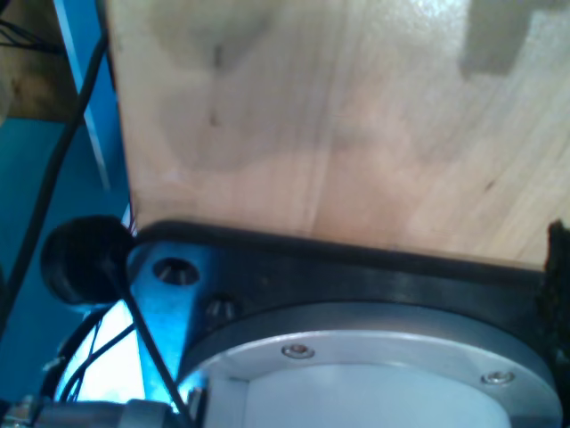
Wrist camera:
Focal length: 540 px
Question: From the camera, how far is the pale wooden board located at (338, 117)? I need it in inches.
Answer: 3.6in

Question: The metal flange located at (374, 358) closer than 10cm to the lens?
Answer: No

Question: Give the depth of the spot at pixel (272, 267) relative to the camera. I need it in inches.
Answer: 4.6in

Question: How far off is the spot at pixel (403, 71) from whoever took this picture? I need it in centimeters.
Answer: 8.5cm

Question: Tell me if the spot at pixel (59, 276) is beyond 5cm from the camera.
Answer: Yes

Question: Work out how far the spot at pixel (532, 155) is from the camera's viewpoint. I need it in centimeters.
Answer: 9.5cm

